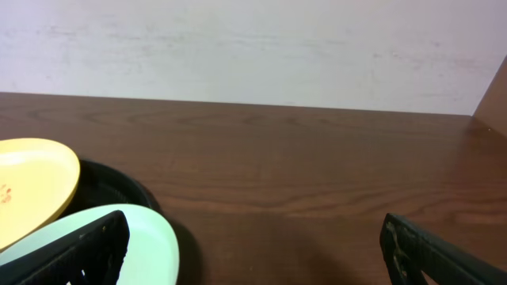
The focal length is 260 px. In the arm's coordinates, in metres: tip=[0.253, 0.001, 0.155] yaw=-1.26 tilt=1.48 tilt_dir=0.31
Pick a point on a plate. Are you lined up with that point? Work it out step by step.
Plate: at (150, 266)
Where the gripper would land if lowered straight down: below the picture
Offset right in the picture ≈ -0.088 m
Offset up in the picture ≈ 0.079 m
Picture right, in the arm's axes = (cos(yaw), sin(yaw)) = (cos(-1.26), sin(-1.26)) = (0.306, -0.952)
Picture up, in the arm's axes = (-sin(yaw), cos(yaw)) = (0.952, 0.306)
Move = offset right × picture right + offset up × picture up = -0.088 × (0.306, -0.952) + 0.079 × (0.952, 0.306) = (0.048, 0.108) m
Target = tip + move = (0.253, 0.001) + (0.048, 0.108) = (0.301, 0.109) m
Length of the move = √(0.048² + 0.108²) = 0.118 m
Lined up (within 0.02 m)? 0.118 ≥ 0.02, so no
